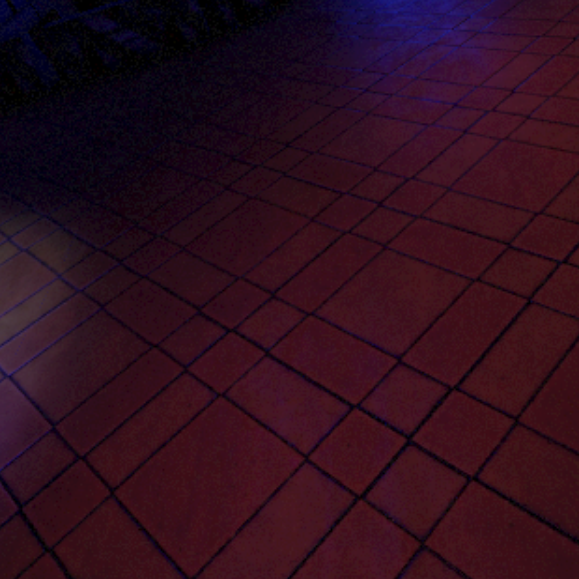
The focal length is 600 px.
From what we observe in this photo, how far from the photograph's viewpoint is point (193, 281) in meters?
5.30

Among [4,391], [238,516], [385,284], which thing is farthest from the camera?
[4,391]

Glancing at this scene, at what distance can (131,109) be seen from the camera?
8985 millimetres

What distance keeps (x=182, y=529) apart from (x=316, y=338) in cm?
152

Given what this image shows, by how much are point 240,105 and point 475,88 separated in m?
3.08

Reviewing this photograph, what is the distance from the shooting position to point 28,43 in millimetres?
10512

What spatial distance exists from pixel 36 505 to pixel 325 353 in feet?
6.74

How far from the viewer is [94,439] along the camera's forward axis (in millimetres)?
4253

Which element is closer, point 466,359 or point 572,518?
point 572,518

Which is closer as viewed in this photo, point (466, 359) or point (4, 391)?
point (466, 359)

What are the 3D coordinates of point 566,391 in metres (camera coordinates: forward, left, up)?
(3.29, -1.63, -0.59)

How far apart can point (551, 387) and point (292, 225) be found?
2.86 m

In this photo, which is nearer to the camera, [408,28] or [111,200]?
[111,200]

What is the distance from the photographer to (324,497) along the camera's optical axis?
333cm

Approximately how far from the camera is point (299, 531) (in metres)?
3.23

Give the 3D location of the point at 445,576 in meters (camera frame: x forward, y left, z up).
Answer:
(2.79, -0.76, -1.39)

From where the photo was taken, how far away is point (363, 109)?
6.82m

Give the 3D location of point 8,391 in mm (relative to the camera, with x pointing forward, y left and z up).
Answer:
(4953, 2132, -795)

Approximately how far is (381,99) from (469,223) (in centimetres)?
274

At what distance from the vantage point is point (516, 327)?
3763 millimetres

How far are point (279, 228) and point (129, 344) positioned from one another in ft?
5.36

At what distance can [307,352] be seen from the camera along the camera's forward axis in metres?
4.22

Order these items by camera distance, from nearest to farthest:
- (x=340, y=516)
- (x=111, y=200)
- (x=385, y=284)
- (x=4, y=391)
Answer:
(x=340, y=516) < (x=385, y=284) < (x=4, y=391) < (x=111, y=200)
